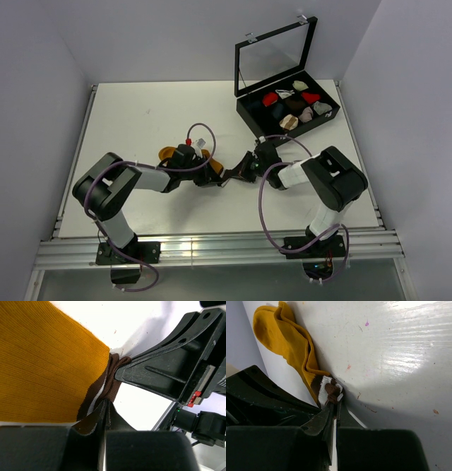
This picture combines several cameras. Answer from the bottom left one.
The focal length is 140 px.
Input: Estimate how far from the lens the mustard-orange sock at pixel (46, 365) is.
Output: about 10.3cm
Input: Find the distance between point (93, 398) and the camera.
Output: about 15.0cm
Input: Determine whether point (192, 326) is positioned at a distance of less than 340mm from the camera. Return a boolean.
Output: true
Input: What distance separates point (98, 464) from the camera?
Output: about 7.6cm
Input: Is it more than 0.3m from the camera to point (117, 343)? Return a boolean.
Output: false
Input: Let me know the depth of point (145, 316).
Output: about 18.7cm
